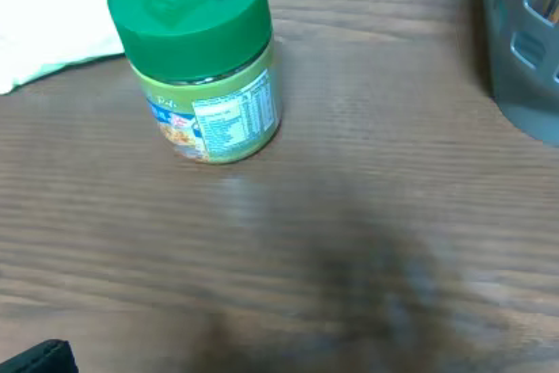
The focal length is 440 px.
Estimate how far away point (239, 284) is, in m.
0.200
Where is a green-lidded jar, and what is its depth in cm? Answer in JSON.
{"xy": [190, 11], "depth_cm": 17.5}
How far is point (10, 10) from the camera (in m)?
0.272
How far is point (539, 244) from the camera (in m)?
0.200
